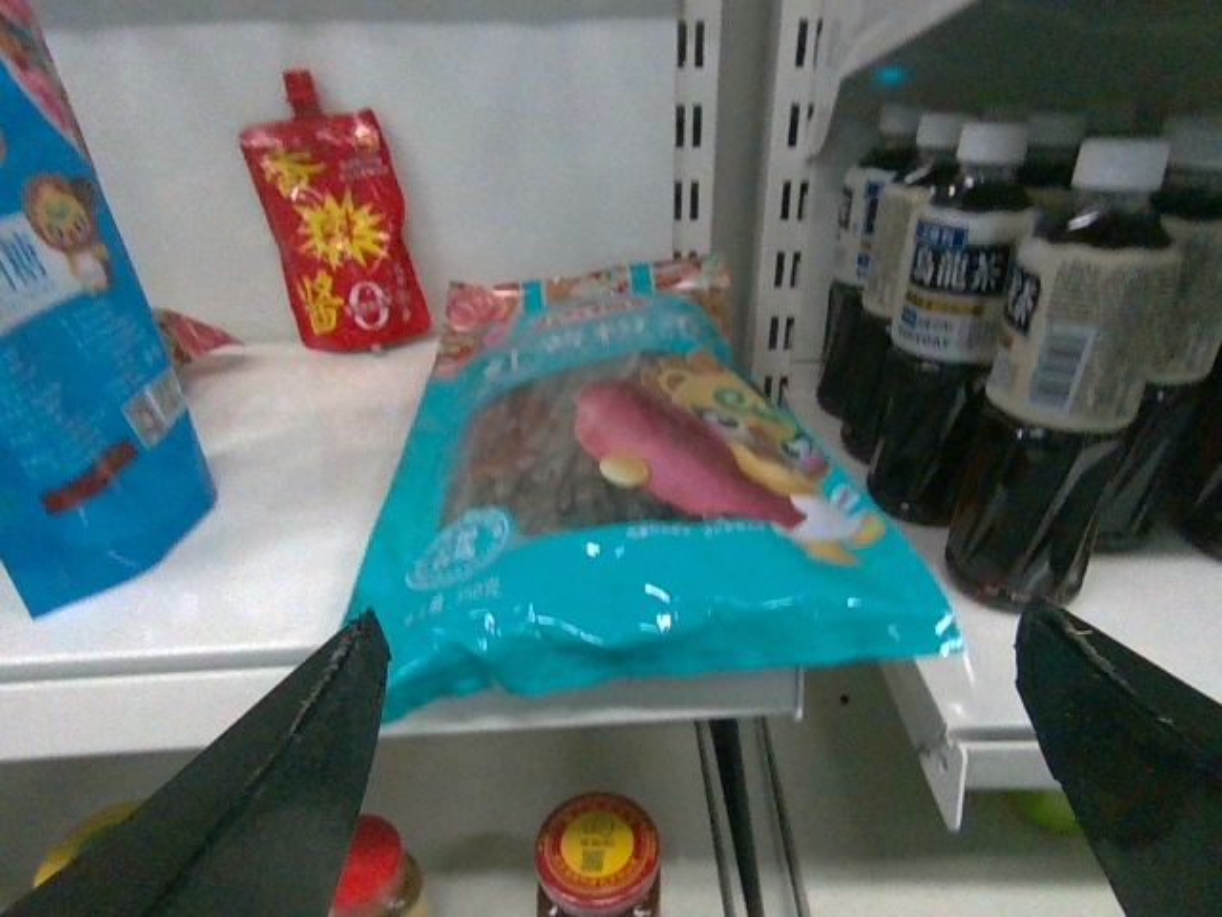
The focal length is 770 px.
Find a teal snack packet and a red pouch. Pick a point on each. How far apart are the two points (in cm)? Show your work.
Teal snack packet: at (631, 497), depth ≈ 29.1 cm
Red pouch: at (335, 241), depth ≈ 51.8 cm
Gap in the image plane ≈ 25.8 cm
Depth gap = 51.8 − 29.1 = 22.7 cm
Straight-line distance = √(gap in the image plane² + depth gap²) = √(25.8² + 22.7²) = 34.4 cm
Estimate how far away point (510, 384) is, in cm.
40.9
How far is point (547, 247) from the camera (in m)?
0.552
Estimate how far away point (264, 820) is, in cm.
7.1
